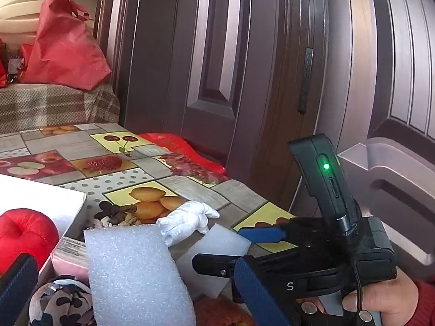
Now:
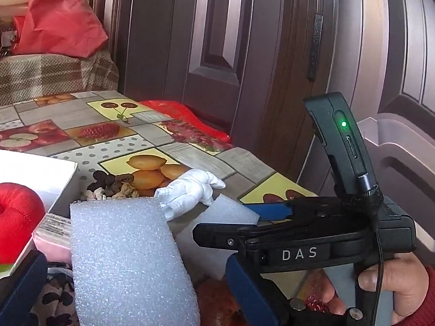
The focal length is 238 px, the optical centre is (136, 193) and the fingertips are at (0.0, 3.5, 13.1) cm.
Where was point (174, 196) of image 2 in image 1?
[173, 225]
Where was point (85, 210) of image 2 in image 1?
[97, 235]
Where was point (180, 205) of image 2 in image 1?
[179, 233]
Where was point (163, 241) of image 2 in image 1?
[163, 260]
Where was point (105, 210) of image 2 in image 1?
[114, 235]
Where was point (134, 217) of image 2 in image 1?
[139, 241]
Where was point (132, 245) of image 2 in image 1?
[138, 263]
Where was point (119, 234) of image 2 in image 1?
[127, 254]
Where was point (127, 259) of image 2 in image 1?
[135, 273]
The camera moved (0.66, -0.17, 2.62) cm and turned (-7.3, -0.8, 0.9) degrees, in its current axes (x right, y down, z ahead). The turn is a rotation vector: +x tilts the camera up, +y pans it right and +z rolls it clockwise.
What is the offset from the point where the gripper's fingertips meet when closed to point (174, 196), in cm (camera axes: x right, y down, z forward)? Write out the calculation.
In image 1: (173, 225)
Lens distortion: small
Without the rotation = (173, 225) rotated by (7.3, 0.8, -0.9) degrees = (176, 194)
Shift in x = 176 - 174 = 2 px, too small to triangulate
Depth by eye ≈ 21.8 cm
Right of the camera = (x - centre x) · depth / focal length = (174 - 136) · 21.8 / 238 = 3.5 cm
Down from the camera = (y - centre y) · depth / focal length = (196 - 193) · 21.8 / 238 = 0.3 cm
From the fingertips = (right, down, depth) - fingertips = (3.5, 0.3, 21.8) - (0.0, 3.5, 13.1) = (3.5, -3.2, 8.7) cm
Between the fingers? no
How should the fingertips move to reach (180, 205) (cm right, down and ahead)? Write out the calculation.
In image 1: (179, 233)
Lens distortion: small
Without the rotation = (179, 233) rotated by (7.3, 0.8, -0.9) degrees = (182, 202)
Shift in y = 202 - 205 = -3 px, too small to triangulate
Depth by eye ≈ 21.3 cm
Right of the camera ≈ 4.1 cm
Down from the camera ≈ 1.1 cm
From the fingertips = (right, down, depth) - fingertips = (4.1, 1.1, 21.3) - (0.0, 3.5, 13.1) = (4.1, -2.4, 8.2) cm
Between the fingers? no
